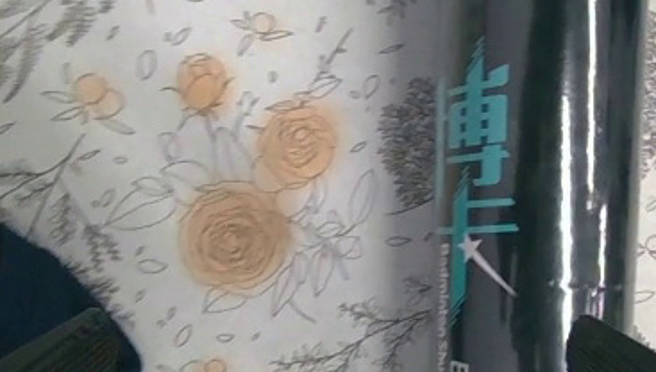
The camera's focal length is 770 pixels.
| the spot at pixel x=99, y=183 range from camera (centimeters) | 27.3 |
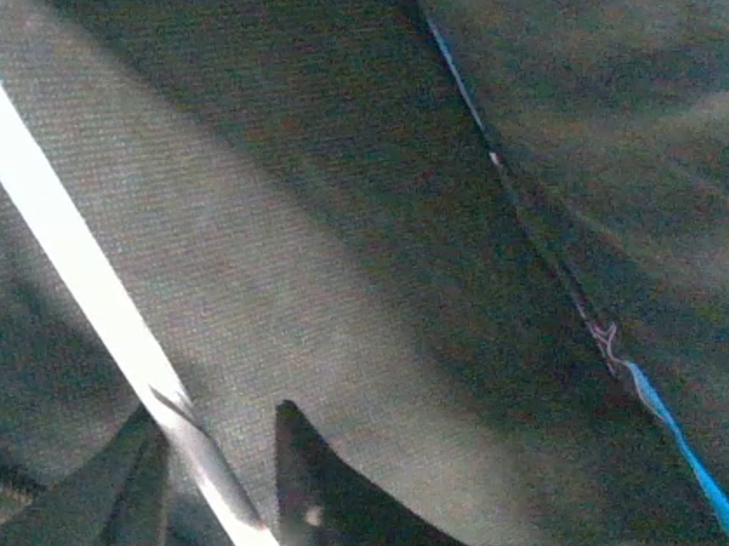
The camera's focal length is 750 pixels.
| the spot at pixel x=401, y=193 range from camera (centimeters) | 20.1 |
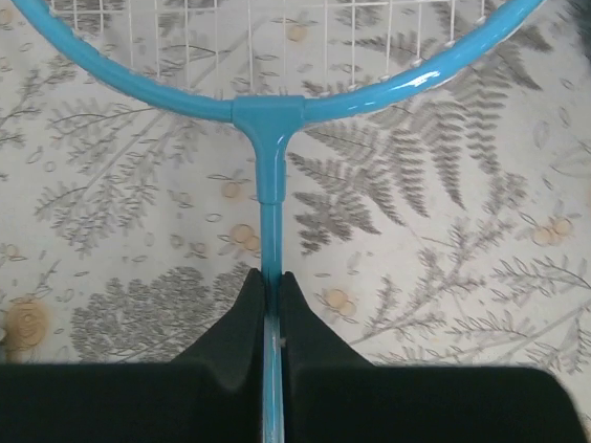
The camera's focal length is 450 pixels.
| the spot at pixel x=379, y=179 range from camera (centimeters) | 23.1 |
